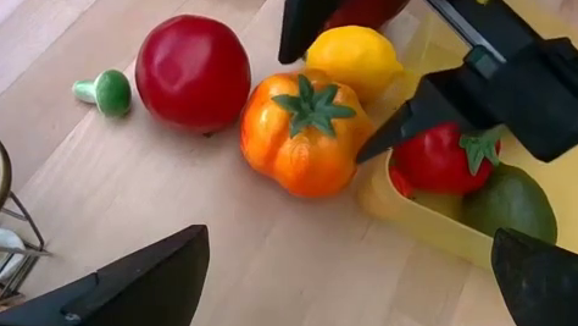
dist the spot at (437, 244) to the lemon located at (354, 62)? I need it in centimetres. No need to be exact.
14 cm.
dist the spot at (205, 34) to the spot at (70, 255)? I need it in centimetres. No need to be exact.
15 cm.
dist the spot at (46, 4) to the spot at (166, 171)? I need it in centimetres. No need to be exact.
14 cm.
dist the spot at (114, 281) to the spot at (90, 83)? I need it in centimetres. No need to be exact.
21 cm.
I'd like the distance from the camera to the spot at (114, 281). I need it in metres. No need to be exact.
0.07 m.
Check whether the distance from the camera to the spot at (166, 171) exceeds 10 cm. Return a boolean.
True
